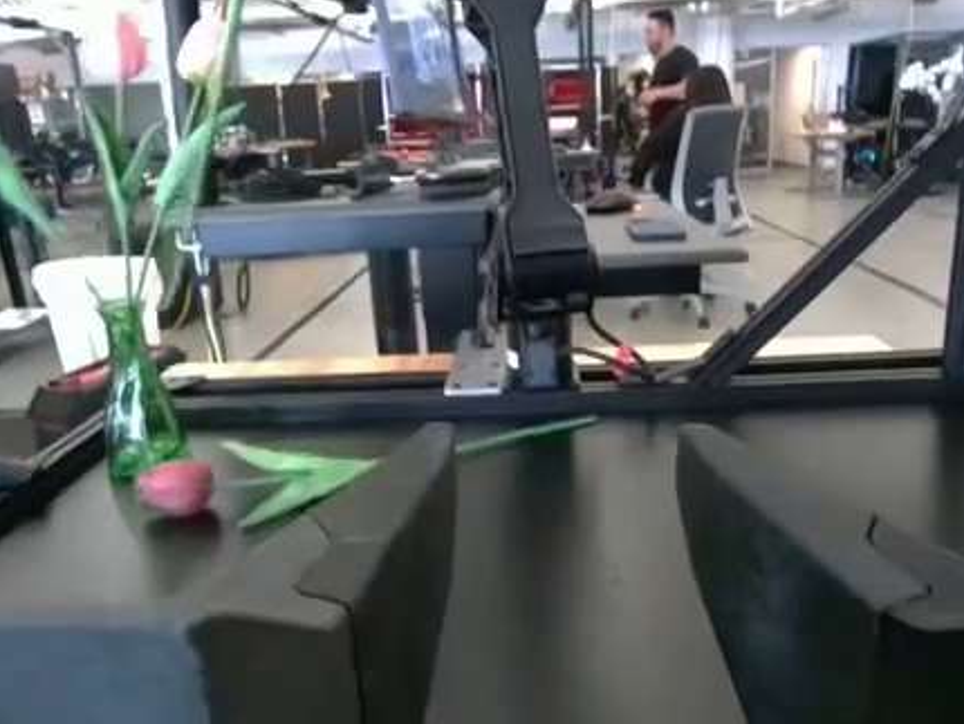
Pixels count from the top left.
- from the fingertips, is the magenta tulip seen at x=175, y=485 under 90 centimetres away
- Yes
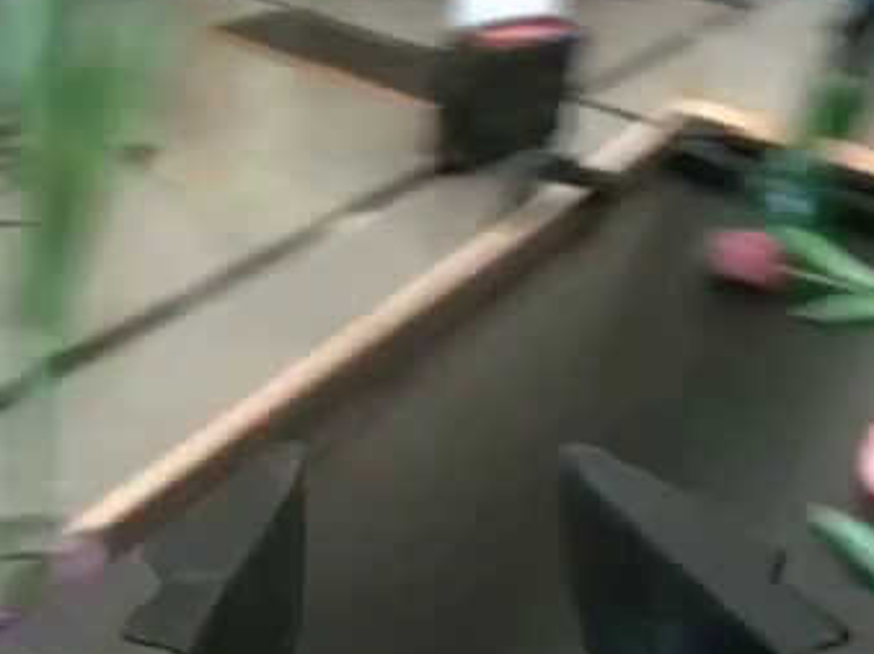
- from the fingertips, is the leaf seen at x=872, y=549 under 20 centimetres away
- No
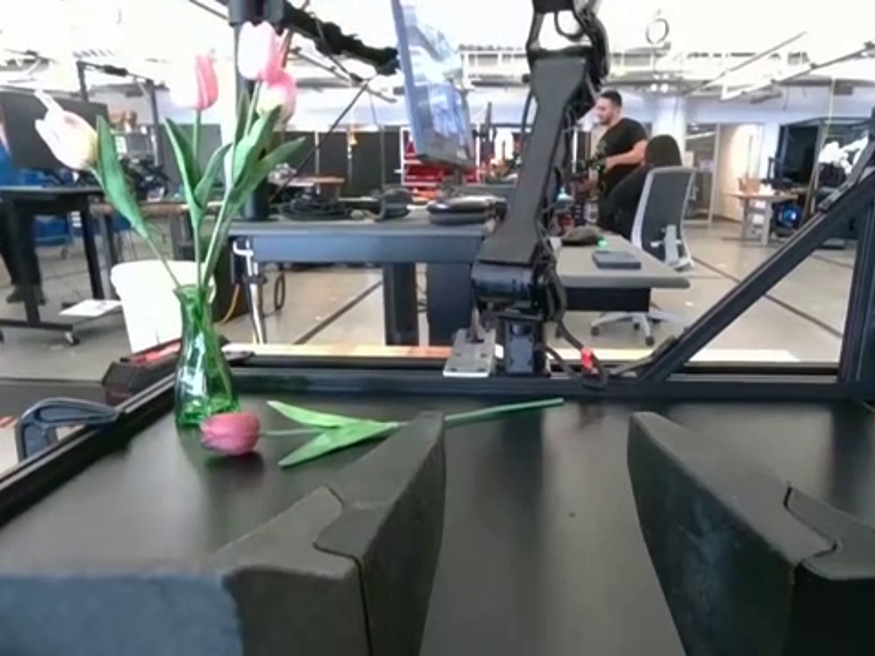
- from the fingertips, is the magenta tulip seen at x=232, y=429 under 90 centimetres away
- Yes
